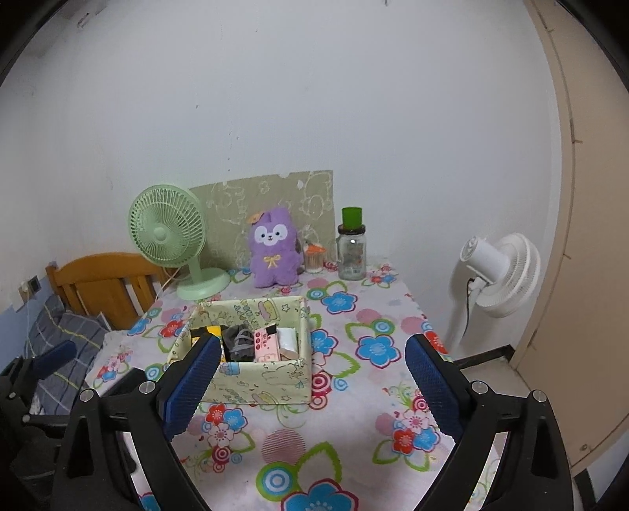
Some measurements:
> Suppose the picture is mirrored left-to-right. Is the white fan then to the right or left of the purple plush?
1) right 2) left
2
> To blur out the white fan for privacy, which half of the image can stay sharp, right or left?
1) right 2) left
2
